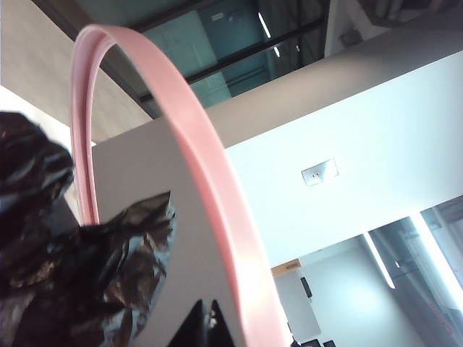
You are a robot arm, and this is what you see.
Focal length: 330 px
Query: Is the gripper going to be short of the black garbage bag located at (66, 253) even after moving 14 cm in the direction it points? Yes or no?
Result: No
Query: Is the target, the black garbage bag located at (66, 253), left or right of where the fingers are? Tell me briefly.
Result: Left, as far as I can tell.
